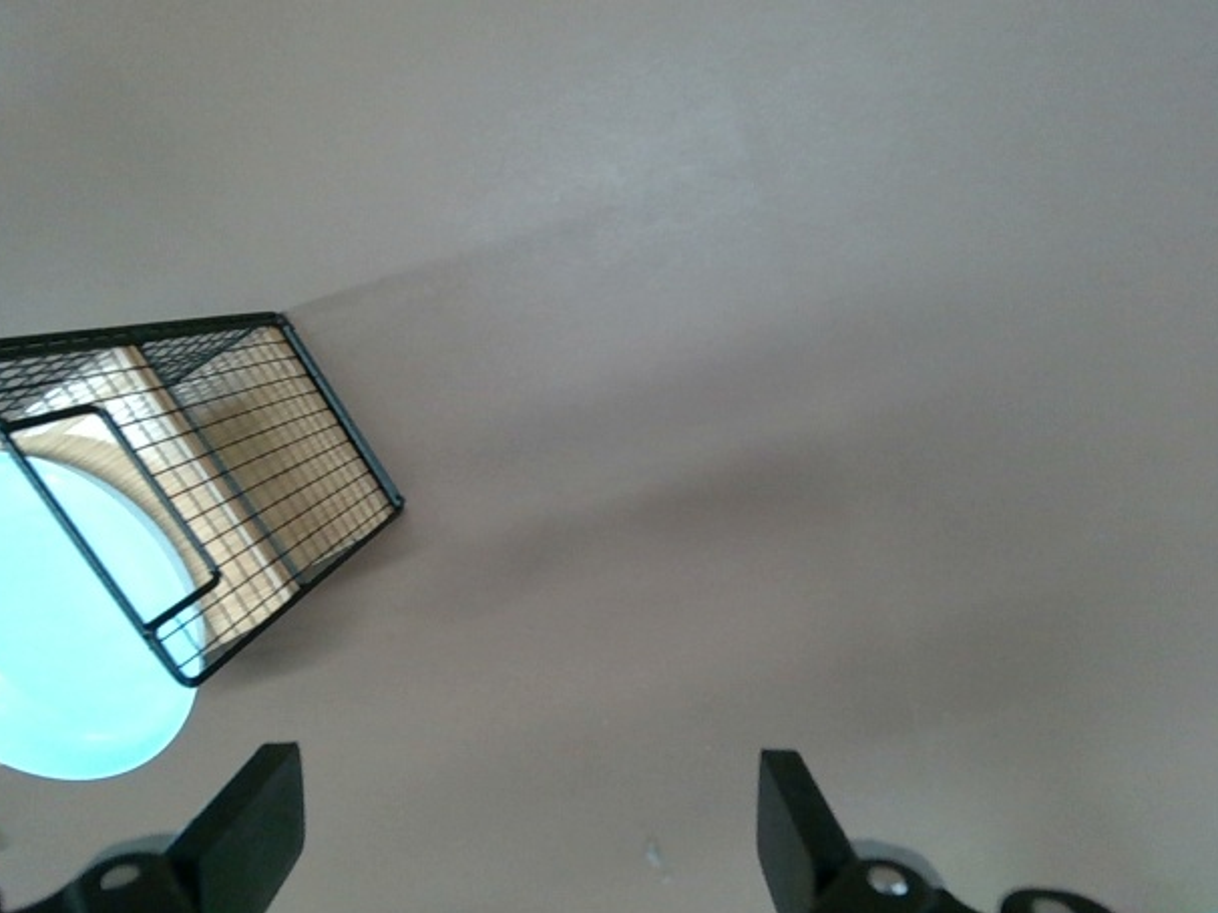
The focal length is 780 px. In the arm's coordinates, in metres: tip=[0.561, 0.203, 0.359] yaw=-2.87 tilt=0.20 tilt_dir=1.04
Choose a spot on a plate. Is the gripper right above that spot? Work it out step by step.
Plate: at (41, 624)
Going straight down, the gripper lands at: (645, 437)
Gap right in the image ≈ -0.320 m
Gap up in the image ≈ -0.075 m
Image right, in the arm's axes = (cos(yaw), sin(yaw)) = (cos(-2.87), sin(-2.87)) = (-0.963, -0.268)
Image up, in the arm's axes = (-sin(yaw), cos(yaw)) = (0.268, -0.963)
Move = gap right × image right + gap up × image up = -0.320 × (-0.963, -0.268) + (-0.075) × (0.268, -0.963) = (0.288, 0.158) m
New position = tip + move = (0.561, 0.203) + (0.288, 0.158) = (0.849, 0.361) m
Distance to move = √(0.288² + 0.158²) = 0.328 m
Lined up (within 0.02 m)? 0.328 ≥ 0.02, so no
